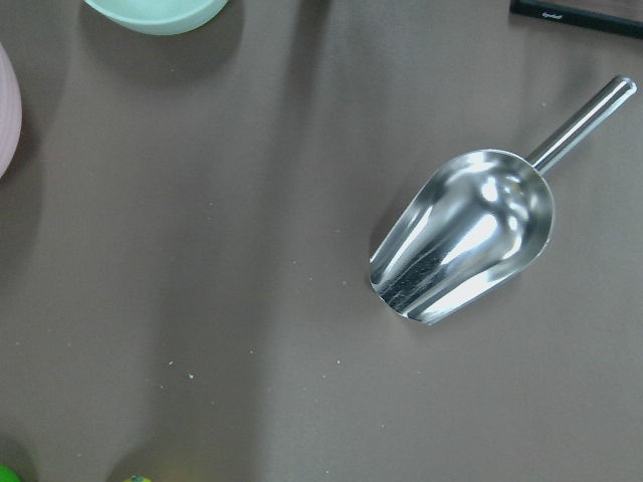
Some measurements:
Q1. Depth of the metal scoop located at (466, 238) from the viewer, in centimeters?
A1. I'd estimate 34.7 cm.

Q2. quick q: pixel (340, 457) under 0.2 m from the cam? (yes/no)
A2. no

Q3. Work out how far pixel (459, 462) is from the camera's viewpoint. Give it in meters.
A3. Maybe 0.367 m.

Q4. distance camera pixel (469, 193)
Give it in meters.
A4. Roughly 0.345 m.

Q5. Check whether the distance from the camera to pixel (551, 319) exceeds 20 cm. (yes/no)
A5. yes

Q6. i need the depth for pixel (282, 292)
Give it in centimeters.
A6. 37.3 cm from the camera.

